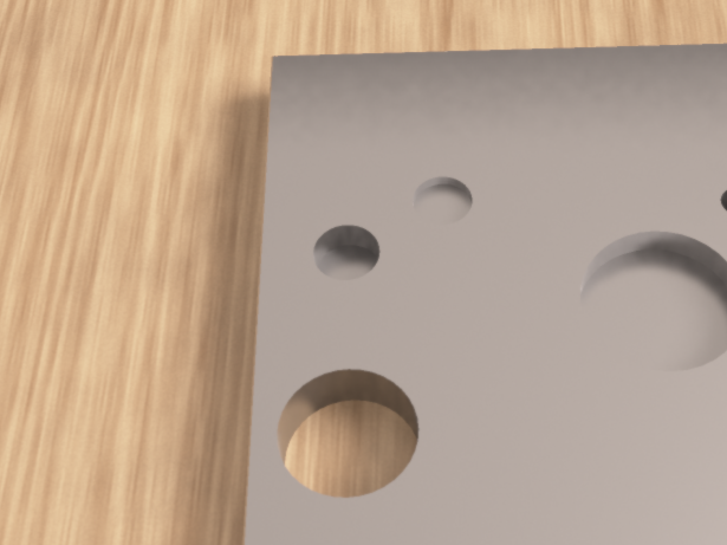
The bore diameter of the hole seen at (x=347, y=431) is 1.3 in.
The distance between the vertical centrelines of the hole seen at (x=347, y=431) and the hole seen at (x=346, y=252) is 2.0 in.
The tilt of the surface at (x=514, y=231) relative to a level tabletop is 0°.
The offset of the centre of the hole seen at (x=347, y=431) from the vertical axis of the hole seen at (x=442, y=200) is 2.8 in.
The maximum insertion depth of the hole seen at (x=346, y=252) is 0.4 in.
